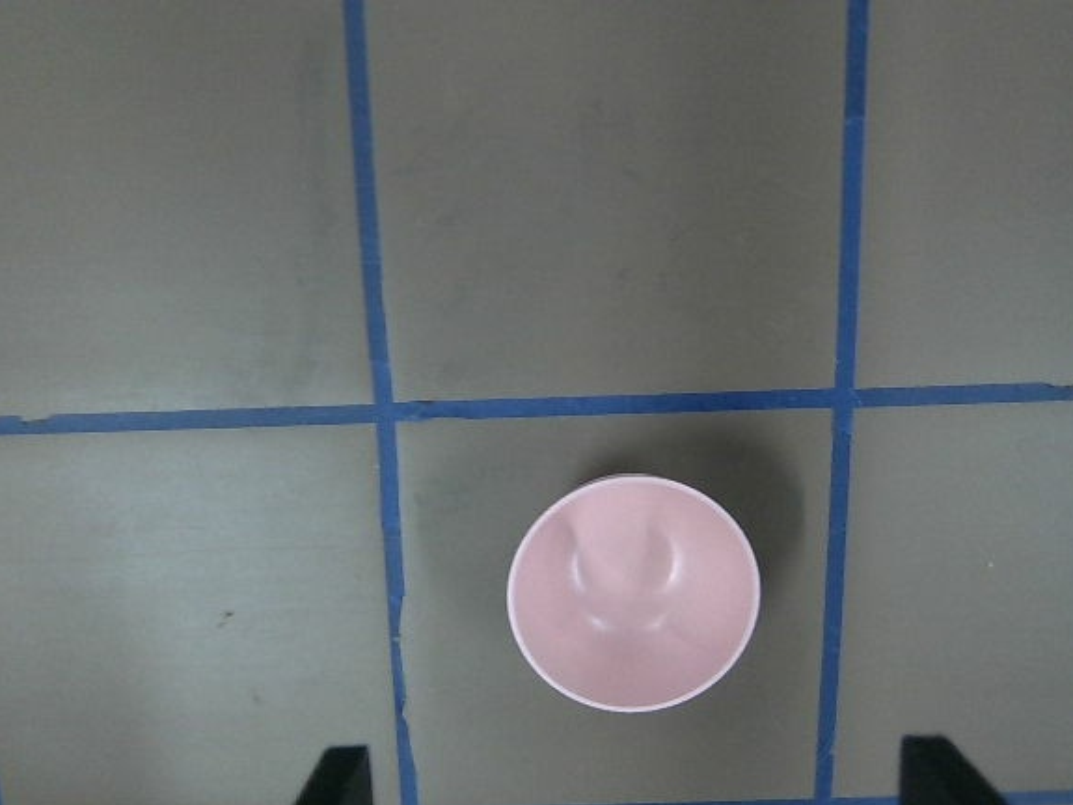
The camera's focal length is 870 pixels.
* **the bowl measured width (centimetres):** 12.0
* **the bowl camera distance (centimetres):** 46.6
